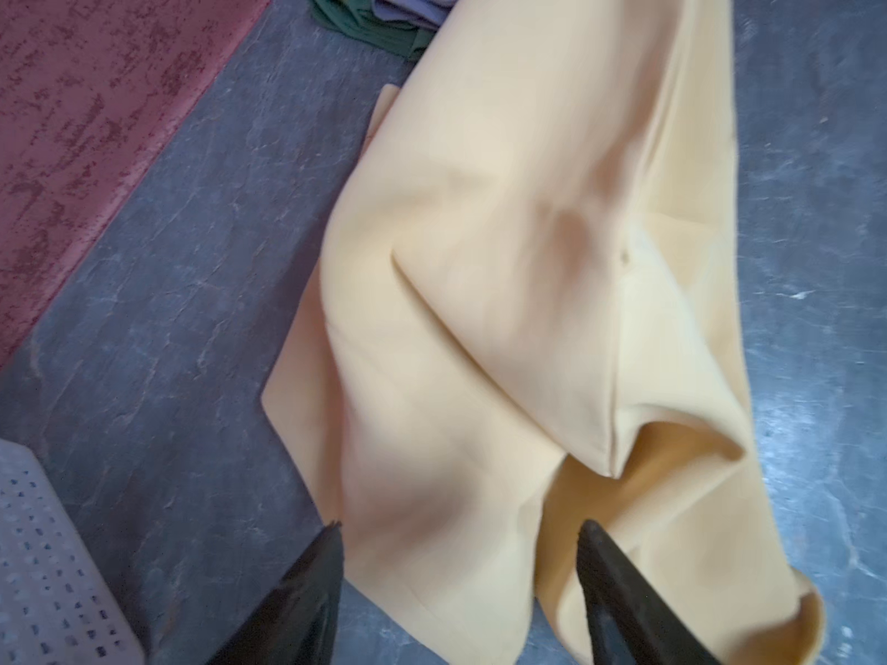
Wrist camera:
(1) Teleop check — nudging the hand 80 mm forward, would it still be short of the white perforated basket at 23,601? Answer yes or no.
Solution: no
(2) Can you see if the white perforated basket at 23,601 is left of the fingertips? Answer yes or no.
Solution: yes
